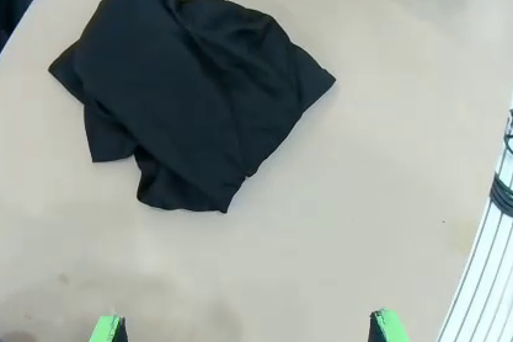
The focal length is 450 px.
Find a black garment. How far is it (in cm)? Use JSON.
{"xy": [192, 83], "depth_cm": 41.8}
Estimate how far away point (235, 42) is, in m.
0.41
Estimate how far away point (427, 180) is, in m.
0.48
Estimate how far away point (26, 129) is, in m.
0.45
